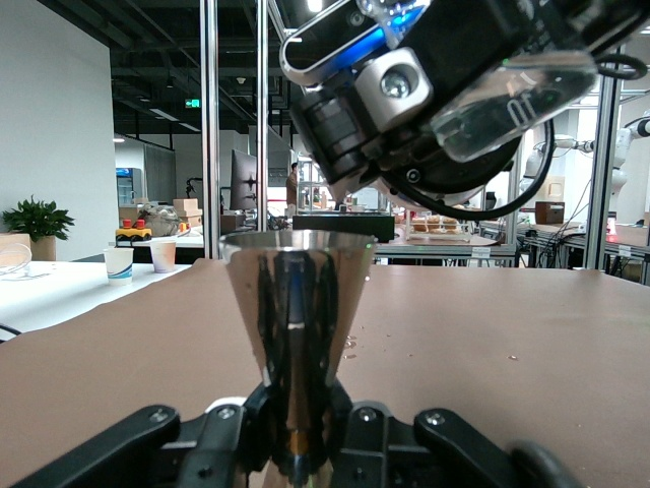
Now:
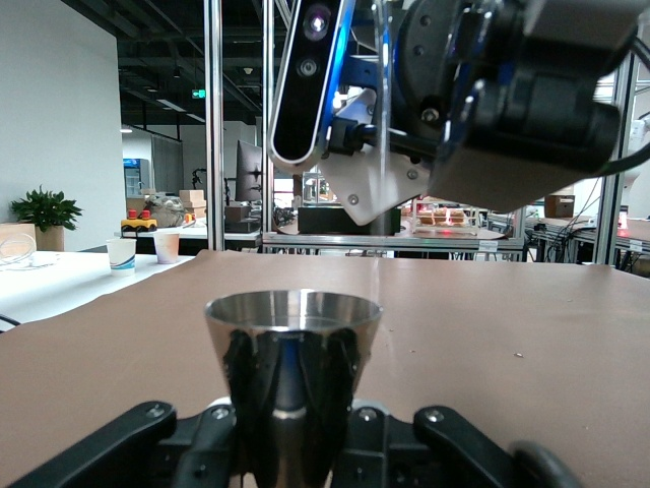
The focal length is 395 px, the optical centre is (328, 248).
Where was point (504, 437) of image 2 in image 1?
[501, 437]
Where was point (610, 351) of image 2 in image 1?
[601, 352]
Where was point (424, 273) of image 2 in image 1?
[418, 280]
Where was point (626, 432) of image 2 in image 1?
[617, 429]
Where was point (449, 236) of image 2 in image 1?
[442, 243]
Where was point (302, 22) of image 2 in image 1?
moved
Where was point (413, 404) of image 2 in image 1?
[413, 406]
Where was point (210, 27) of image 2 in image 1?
[206, 38]
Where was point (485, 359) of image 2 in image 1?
[481, 362]
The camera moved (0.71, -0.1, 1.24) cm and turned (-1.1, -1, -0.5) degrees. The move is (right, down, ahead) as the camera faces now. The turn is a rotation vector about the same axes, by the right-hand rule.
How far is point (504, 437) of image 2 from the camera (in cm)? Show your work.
Match in image 1: (501, 437)
Lens distortion: small
Corrected for the turn = (501, 437) rotated by (1.1, 1, 0.5) degrees = (506, 431)
Parallax in y = 431 - 437 = -6 px, too small to triangulate
Estimated depth ≈ 32.5 cm
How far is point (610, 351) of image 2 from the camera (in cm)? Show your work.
Match in image 1: (601, 352)
Lens distortion: small
Corrected for the turn = (601, 352) rotated by (1.1, 1, 0.5) degrees = (609, 348)
Parallax in y = 348 - 351 = -3 px, too small to triangulate
Estimated depth ≈ 50.7 cm
